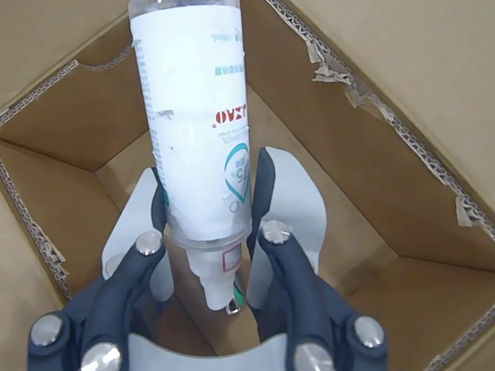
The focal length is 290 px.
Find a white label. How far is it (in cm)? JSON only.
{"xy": [191, 57], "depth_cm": 9.8}
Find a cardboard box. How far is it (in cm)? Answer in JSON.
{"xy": [450, 137], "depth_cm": 16.2}
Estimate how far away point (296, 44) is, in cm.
20.2
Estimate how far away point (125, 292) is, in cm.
7.5
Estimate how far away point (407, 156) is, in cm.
17.7
